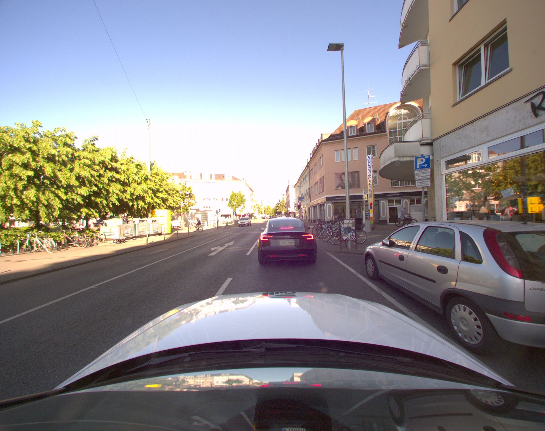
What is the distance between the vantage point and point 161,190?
20.4 m

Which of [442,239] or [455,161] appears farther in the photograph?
[455,161]

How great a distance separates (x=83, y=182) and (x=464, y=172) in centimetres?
2193

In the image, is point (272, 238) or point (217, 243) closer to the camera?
point (272, 238)

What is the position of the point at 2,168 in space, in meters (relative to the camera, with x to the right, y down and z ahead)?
(-12.85, -2.13, 9.56)

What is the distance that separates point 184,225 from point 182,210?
238 cm

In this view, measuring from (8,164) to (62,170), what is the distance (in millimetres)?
2307

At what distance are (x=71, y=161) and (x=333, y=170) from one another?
2496 centimetres

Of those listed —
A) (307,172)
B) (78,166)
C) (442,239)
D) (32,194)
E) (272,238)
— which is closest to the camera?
(442,239)

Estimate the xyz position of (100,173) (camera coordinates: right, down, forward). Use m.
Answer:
(-11.84, -2.72, 13.75)

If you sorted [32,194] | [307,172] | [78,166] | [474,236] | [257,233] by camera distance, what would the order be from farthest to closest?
1. [307,172]
2. [257,233]
3. [78,166]
4. [32,194]
5. [474,236]

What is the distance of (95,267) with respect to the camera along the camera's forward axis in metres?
7.08

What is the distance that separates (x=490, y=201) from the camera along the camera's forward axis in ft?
21.7

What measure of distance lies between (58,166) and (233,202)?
32.0 metres

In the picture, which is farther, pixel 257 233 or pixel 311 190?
pixel 311 190

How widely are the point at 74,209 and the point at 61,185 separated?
2520mm

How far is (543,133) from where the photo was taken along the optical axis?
16.6 ft

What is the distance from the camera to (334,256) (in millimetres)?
7234

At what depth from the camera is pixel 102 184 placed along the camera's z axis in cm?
1357

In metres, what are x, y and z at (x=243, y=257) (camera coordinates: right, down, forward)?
(-1.22, 1.57, 7.48)

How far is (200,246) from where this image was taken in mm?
11123

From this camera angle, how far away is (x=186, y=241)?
14.2 m

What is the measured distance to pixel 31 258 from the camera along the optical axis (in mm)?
8992
